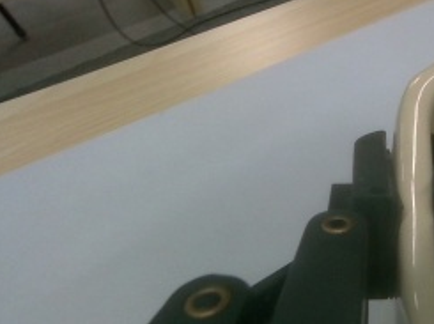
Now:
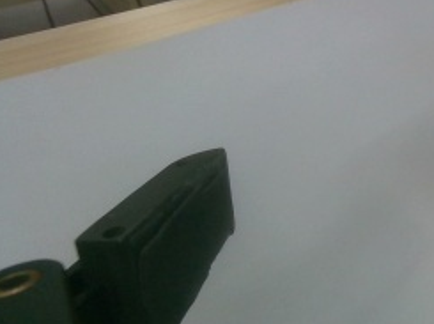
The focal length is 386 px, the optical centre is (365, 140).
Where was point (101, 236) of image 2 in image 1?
on the gripper
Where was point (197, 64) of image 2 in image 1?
[298, 103]
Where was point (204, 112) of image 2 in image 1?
[315, 163]
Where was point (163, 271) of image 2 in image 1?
on the gripper
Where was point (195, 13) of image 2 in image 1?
[277, 30]
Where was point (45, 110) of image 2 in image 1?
[162, 163]
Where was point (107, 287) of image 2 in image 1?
on the gripper
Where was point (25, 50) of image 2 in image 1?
[123, 81]
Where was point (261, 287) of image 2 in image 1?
out of view
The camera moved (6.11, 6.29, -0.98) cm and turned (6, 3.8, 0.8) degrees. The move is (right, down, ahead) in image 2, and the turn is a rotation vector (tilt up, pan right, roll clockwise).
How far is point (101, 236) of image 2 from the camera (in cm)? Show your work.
Same point in image 1: it moves with the camera, so can't triangulate
Depth by eye ≈ 5.8 cm
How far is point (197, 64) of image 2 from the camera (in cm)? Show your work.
Same point in image 1: (298, 103)
Lens distortion: small
Without the rotation = (298, 103) rotated by (-6, -3.8, -0.8) degrees = (271, 144)
Disparity in y = 144 - 64 = 80 px
Pixels from centre = 144 - 140 = 4 px
Depth = (focal length × move down - pixels from centre × move ahead) / disparity = (386 × 6.29 - 4 × (-0.98)) / 80 = (2427.94 - (-3.92)) / 80 = 2431.86 / 80 = 30.4 cm
